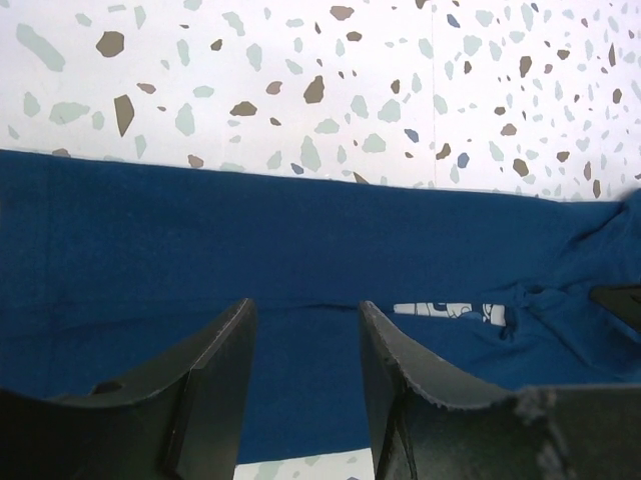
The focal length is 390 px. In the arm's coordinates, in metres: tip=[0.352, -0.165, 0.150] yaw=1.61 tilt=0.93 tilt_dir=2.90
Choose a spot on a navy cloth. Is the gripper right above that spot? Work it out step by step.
Navy cloth: pixel (123, 255)
Going straight down, the gripper lands at: (246, 285)
Error right in the image ~ -0.077 m
Error up in the image ~ 0.021 m
Image right, in the arm's axes = (cos(yaw), sin(yaw)) = (cos(1.61), sin(1.61)) = (-0.039, 0.999)
Image up, in the arm's axes = (-sin(yaw), cos(yaw)) = (-0.999, -0.039)
Move = error right * image right + error up * image up = -0.077 * (-0.039, 0.999) + 0.021 * (-0.999, -0.039) = (-0.018, -0.078) m
Target = tip + move = (0.352, -0.165) + (-0.018, -0.078) = (0.334, -0.243) m
Distance to move = sqrt((-0.018)**2 + (-0.078)**2) = 0.080 m
Lined up (within 0.02 m)? 0.080 >= 0.02, so no
